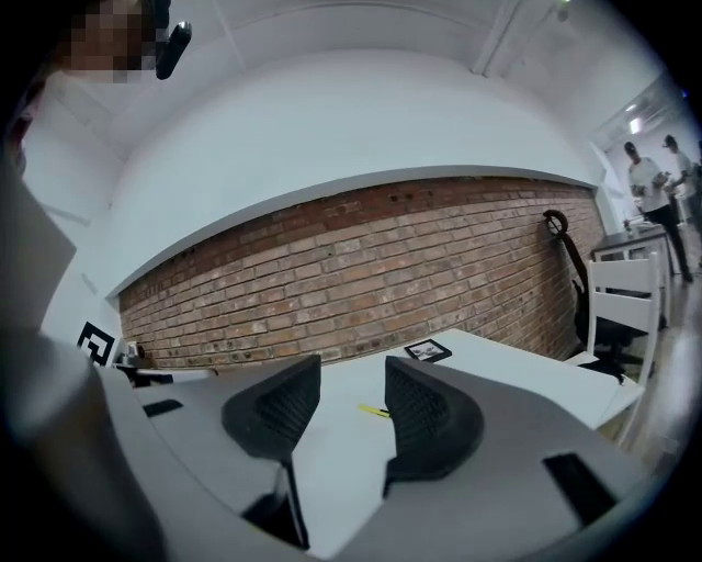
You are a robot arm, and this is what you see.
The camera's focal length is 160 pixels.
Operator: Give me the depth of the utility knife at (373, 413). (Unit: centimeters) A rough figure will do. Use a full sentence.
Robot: Seen from the camera, the utility knife at (373, 413) lies at a depth of 29 cm.
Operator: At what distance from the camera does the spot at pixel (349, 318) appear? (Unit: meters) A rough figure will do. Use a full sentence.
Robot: In this image, the depth of the spot at pixel (349, 318) is roughly 0.65 m.
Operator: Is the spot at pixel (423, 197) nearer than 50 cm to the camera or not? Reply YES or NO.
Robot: NO
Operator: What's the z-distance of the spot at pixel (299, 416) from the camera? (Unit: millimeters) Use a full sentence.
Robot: The camera sees the spot at pixel (299, 416) at a depth of 73 mm.
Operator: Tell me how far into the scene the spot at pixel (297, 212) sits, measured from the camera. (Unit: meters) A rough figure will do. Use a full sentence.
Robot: In camera coordinates, the spot at pixel (297, 212) has a depth of 0.70 m.
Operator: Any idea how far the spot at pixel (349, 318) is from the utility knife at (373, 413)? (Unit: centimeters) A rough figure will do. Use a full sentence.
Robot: The real-world distance between the spot at pixel (349, 318) and the utility knife at (373, 413) is approximately 38 cm.
